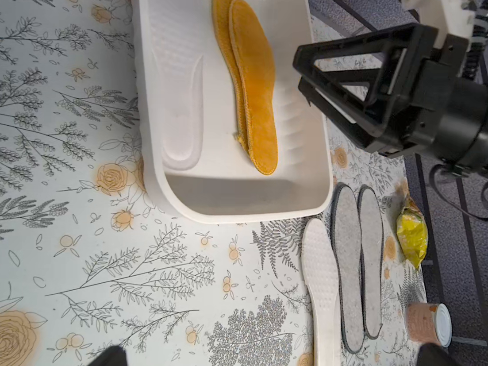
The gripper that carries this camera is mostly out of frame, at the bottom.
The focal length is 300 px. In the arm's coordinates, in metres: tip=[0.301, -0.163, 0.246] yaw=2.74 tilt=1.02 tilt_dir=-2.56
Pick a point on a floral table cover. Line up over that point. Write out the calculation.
Floral table cover: pixel (14, 257)
Going straight down, the gripper lands at: (89, 317)
Error right in the picture ≈ -0.059 m
Error up in the picture ≈ 0.044 m
Picture right, in the arm's axes = (cos(yaw), sin(yaw)) = (cos(2.74), sin(2.74)) = (-0.920, 0.391)
Picture up, in the arm's axes = (-sin(yaw), cos(yaw)) = (-0.391, -0.920)
Move = error right × picture right + error up × picture up = -0.059 × (-0.920, 0.391) + 0.044 × (-0.391, -0.920) = (0.037, -0.064) m
Goal = tip + move = (0.301, -0.163) + (0.037, -0.064) = (0.338, -0.227) m
Distance to move = √(0.037² + (-0.064)²) = 0.074 m
Lined up already (within 0.02 m)? 0.074 ≥ 0.02, so no
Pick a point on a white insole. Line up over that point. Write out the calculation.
White insole: pixel (176, 17)
Going straight down, the gripper lands at: (89, 317)
Error right in the picture ≈ 0.026 m
Error up in the picture ≈ 0.284 m
Picture right, in the arm's axes = (cos(yaw), sin(yaw)) = (cos(2.74), sin(2.74)) = (-0.920, 0.391)
Picture up, in the arm's axes = (-sin(yaw), cos(yaw)) = (-0.391, -0.920)
Move = error right × picture right + error up × picture up = 0.026 × (-0.920, 0.391) + 0.284 × (-0.391, -0.920) = (-0.135, -0.251) m
Goal = tip + move = (0.301, -0.163) + (-0.135, -0.251) = (0.166, -0.414) m
Distance to move = √((-0.135)² + (-0.251)²) = 0.285 m
Lined up already (within 0.02 m)? 0.285 ≥ 0.02, so no
